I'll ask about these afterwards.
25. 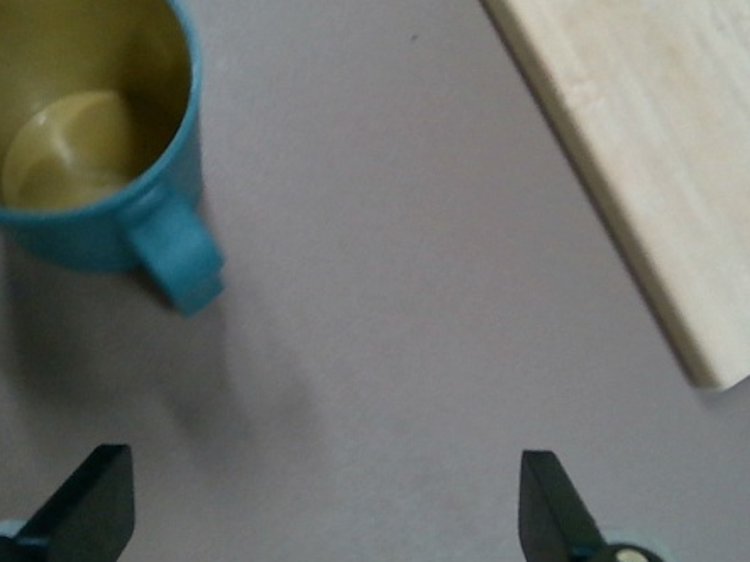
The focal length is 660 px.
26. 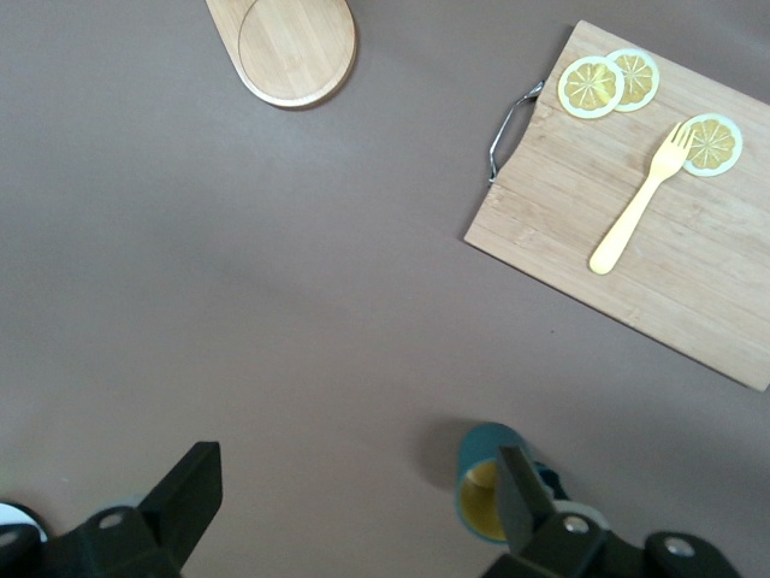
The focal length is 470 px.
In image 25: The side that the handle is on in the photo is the left.
